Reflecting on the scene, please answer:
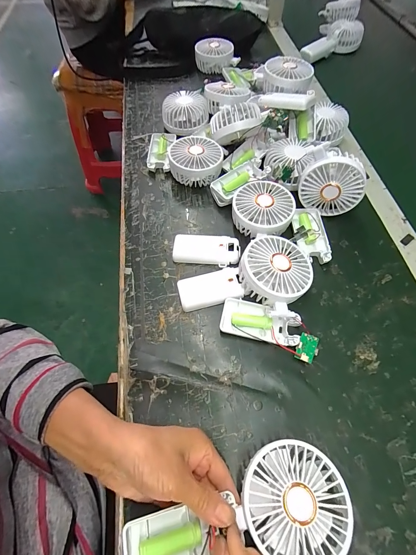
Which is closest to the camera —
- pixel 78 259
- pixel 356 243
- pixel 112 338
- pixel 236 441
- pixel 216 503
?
pixel 216 503

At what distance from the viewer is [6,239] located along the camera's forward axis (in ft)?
4.813

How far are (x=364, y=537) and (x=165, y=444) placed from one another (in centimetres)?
20.0

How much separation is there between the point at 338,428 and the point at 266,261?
19.5 centimetres

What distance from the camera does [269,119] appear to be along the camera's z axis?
1.353 ft

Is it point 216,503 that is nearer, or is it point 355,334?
point 216,503

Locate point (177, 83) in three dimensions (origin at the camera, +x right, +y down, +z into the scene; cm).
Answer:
(-7.1, -45.8, 63.8)

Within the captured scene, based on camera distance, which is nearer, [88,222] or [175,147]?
[175,147]

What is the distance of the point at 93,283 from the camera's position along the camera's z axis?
4.129 feet

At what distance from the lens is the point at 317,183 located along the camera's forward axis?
1.270 ft

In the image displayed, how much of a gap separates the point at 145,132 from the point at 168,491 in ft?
1.847

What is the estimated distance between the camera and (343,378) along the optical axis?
1.014 ft

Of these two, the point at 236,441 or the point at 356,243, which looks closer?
the point at 236,441

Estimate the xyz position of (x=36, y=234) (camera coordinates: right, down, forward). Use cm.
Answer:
(-90.9, -22.5, 143.6)

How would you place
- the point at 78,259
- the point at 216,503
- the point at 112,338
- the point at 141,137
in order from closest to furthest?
the point at 216,503 < the point at 141,137 < the point at 112,338 < the point at 78,259

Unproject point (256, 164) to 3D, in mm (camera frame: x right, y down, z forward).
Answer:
(79, -185, 441)

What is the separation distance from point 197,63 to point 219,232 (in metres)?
0.499

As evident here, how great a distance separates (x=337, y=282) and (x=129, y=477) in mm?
323

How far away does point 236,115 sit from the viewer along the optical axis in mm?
448

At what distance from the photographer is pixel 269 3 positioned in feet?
2.560

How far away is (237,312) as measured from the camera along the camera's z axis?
0.334 metres

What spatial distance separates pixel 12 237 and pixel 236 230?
5.022 feet

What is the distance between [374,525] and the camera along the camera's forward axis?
0.247 meters
